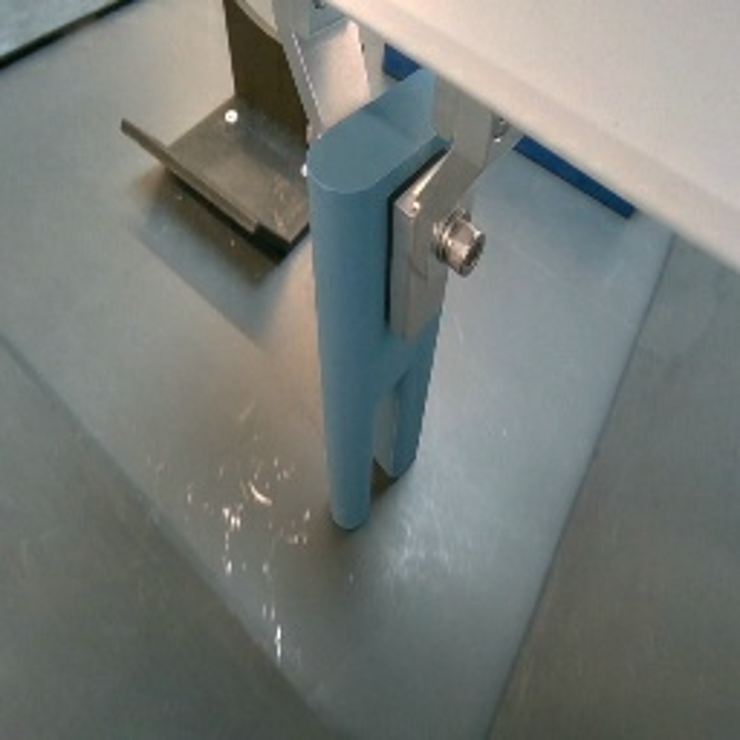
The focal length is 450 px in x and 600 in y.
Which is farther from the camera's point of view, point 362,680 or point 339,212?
point 362,680

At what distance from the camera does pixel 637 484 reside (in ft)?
0.70

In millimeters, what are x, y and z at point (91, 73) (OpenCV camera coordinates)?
(-229, -188, 378)

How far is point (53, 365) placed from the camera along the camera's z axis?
254mm

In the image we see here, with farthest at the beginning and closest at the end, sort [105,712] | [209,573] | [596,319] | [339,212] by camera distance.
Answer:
1. [596,319]
2. [209,573]
3. [105,712]
4. [339,212]

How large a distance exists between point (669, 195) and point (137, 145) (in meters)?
0.37

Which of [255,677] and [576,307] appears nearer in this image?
[255,677]

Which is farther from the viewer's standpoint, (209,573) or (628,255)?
(628,255)

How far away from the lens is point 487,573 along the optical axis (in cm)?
21.9

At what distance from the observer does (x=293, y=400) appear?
0.25 meters

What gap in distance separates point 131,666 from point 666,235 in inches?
15.14

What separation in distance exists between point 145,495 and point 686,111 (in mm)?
236

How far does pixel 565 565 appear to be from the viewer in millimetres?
213

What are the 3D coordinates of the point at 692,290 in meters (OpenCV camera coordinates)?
(0.203, -0.037, 0.275)

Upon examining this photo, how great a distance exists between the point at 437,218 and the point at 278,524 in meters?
0.15

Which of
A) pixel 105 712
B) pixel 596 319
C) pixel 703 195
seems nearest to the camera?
pixel 703 195

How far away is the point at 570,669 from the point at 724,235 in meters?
0.16

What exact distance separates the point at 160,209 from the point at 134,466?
0.15 m

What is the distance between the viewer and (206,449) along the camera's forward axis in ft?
0.78

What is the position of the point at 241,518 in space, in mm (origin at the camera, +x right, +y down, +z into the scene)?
(-60, 56, 223)

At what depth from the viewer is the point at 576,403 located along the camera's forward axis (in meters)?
0.26

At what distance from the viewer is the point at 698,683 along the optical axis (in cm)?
15.2

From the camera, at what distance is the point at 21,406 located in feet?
0.72
